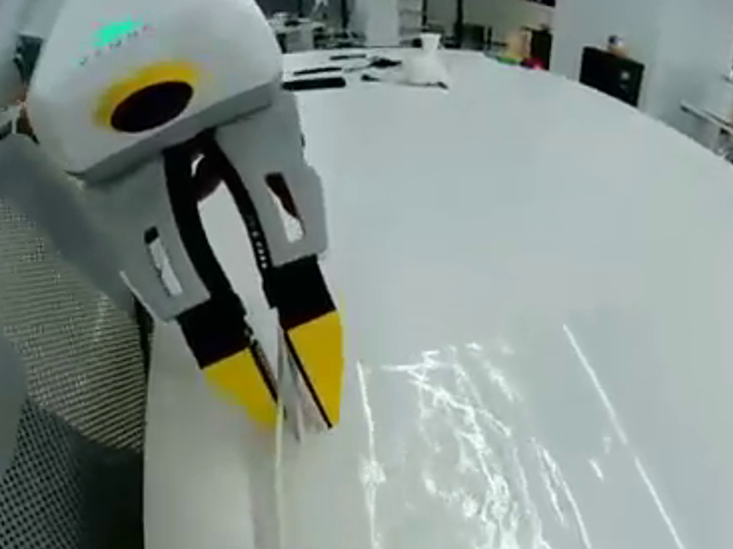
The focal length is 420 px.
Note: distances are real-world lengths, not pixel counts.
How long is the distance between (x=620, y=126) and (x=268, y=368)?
908 mm

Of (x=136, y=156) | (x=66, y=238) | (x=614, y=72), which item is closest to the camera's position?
(x=136, y=156)

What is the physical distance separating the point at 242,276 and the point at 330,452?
0.152 meters

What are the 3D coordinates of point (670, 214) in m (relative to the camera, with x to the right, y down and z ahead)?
(0.375, -0.094, 0.425)

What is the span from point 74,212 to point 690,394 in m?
0.444

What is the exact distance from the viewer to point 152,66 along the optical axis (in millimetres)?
82

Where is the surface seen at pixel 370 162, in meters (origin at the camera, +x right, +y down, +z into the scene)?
(0.005, -0.123, 0.453)

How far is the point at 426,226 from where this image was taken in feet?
1.133

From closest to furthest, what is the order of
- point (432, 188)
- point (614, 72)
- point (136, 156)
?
point (136, 156)
point (432, 188)
point (614, 72)

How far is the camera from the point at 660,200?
1.484ft

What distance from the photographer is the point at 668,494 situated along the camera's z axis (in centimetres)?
15.9

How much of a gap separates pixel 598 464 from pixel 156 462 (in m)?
0.225

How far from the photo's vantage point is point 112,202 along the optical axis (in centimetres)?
13.1

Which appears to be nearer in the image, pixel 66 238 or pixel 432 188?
pixel 66 238

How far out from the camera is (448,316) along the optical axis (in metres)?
0.260

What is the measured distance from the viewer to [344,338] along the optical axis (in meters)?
0.244

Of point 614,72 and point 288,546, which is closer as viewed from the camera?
point 288,546

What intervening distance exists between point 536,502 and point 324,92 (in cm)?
74.1

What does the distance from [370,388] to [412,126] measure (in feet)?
1.465

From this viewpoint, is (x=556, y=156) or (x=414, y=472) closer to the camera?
(x=414, y=472)

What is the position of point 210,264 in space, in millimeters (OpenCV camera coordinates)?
(-59, -5, 155)

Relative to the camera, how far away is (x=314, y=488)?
6.66 inches

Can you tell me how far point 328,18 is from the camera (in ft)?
15.038
